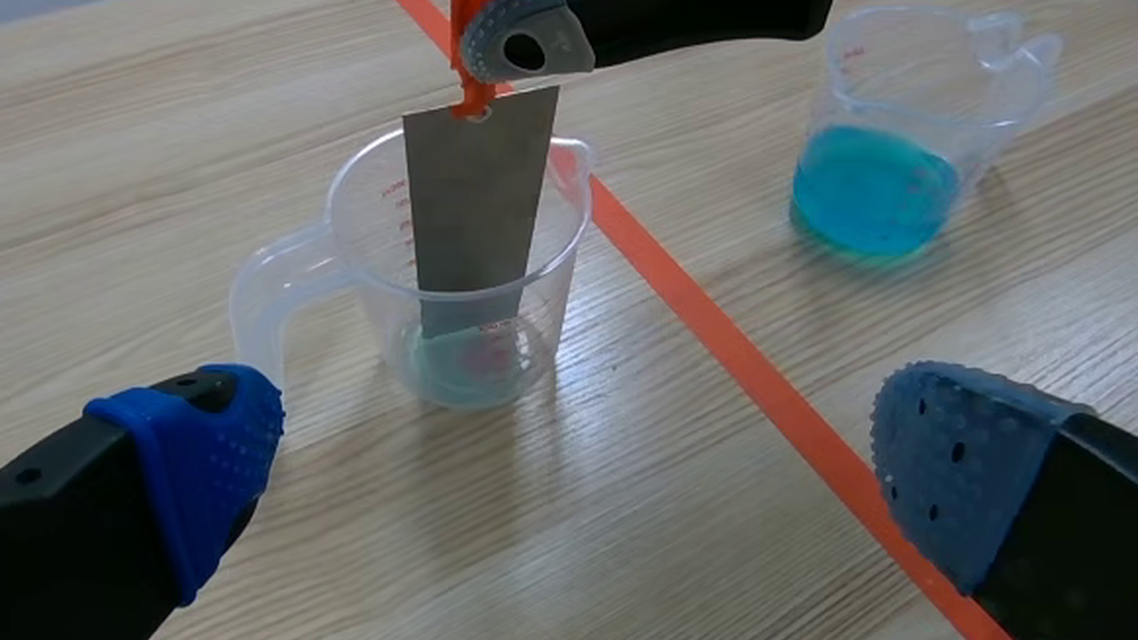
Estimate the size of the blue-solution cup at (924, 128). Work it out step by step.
Actual size ≈ 11.1 cm
Opposite edges: (894, 253), (953, 11)
Size in the image = √((953 − 894)² + (253 − 11)²) = 249 px
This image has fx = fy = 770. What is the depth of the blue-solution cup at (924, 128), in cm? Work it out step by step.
Depth = focal length × actual size ÷ size in the image = 770 × 11.1 ÷ 249 = 34.3 cm
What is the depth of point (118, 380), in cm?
32.6
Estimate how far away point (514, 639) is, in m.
0.261
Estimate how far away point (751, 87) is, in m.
0.455
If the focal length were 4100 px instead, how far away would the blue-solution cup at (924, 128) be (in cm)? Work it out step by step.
Depth = focal length × actual size ÷ size in the image = 4100 × 11.1 ÷ 249 = 182.8 cm
